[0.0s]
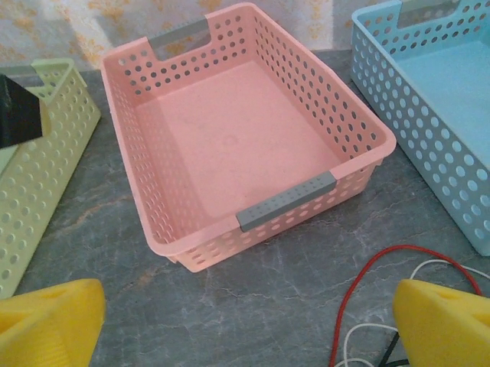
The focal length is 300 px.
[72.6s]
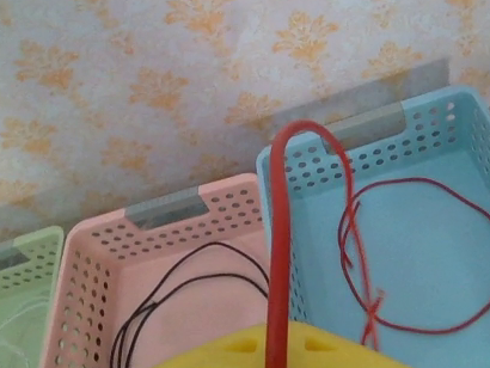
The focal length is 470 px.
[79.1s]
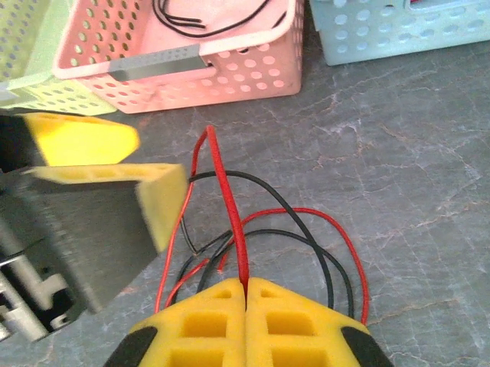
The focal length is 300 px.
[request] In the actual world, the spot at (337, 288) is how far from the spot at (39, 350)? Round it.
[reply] 27 centimetres
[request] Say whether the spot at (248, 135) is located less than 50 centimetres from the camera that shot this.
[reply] yes
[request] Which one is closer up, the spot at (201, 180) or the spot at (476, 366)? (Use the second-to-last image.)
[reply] the spot at (476, 366)
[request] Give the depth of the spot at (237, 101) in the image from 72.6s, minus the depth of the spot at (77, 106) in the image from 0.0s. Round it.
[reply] 8 centimetres
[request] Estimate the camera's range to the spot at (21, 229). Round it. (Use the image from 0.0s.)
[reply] 30 centimetres
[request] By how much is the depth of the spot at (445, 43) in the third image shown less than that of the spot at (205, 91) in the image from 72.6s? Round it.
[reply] 22 centimetres
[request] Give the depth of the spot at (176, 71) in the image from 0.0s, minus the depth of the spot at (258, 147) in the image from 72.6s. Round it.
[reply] -10 centimetres
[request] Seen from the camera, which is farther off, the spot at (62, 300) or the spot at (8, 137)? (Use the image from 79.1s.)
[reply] the spot at (8, 137)
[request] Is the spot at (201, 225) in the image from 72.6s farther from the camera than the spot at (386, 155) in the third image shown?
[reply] yes
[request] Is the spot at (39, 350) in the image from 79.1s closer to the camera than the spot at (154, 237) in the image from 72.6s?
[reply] yes
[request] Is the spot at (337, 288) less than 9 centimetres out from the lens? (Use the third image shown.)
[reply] no
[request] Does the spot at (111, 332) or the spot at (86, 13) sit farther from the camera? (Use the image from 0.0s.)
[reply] the spot at (86, 13)
